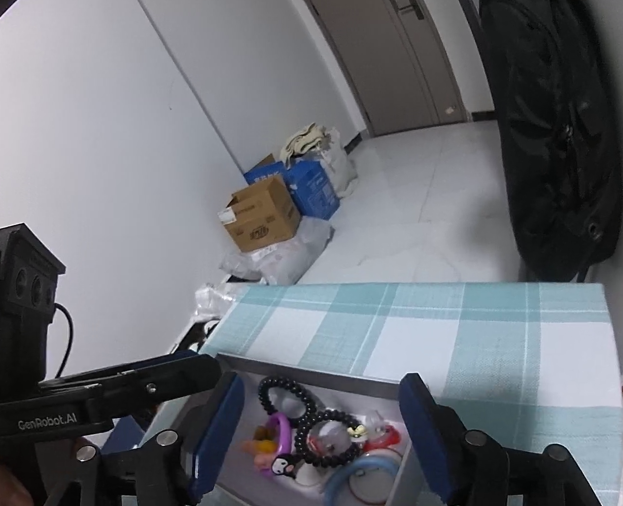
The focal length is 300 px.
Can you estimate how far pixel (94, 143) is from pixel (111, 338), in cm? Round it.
Approx. 71cm.

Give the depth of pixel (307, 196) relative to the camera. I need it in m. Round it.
Approx. 1.35m.

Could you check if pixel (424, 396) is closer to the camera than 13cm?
Yes.

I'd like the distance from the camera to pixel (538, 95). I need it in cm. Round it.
Approx. 21cm.

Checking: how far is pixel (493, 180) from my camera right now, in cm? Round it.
Approx. 116cm.

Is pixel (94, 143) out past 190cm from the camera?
No.

